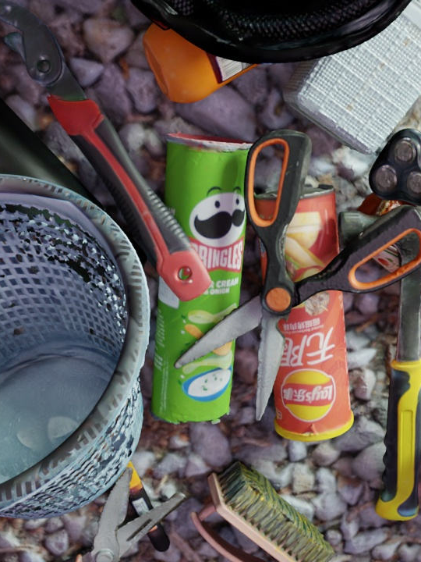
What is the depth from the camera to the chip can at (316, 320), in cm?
61.7
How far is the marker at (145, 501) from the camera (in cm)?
66.2
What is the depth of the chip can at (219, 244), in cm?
59.2
